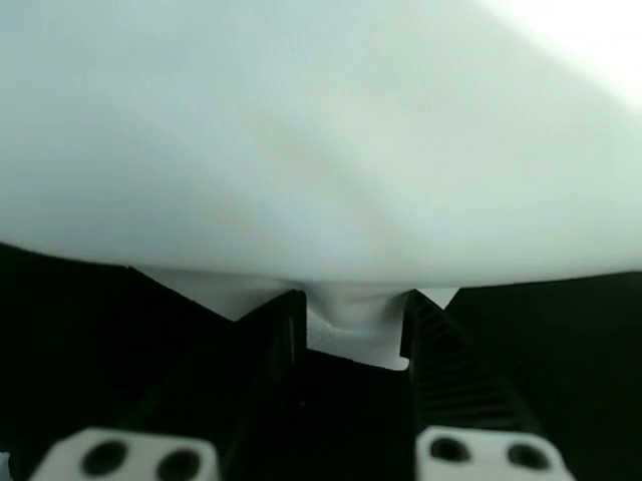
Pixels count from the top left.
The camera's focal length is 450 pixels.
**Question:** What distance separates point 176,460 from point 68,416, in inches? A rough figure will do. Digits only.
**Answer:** 5

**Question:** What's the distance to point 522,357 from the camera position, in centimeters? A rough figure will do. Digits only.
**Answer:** 15

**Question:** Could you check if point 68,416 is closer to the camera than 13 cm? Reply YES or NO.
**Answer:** NO

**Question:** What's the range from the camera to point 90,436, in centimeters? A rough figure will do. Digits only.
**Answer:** 8

